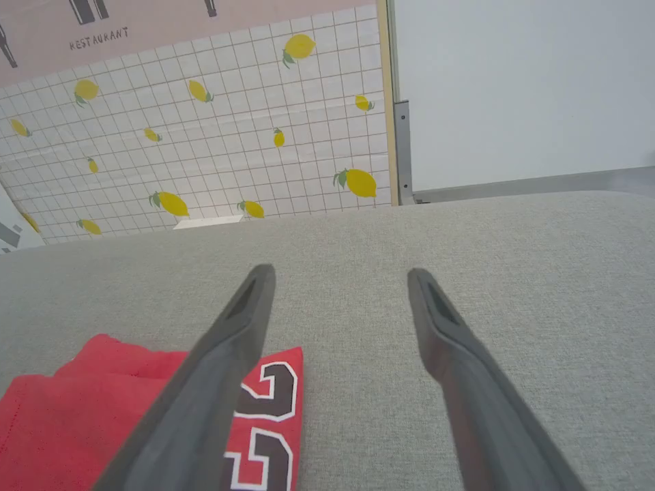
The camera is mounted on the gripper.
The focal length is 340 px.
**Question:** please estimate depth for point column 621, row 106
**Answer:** 912 mm.

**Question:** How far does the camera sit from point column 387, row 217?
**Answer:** About 421 mm from the camera.

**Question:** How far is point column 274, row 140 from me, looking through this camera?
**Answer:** 901 mm, roughly.

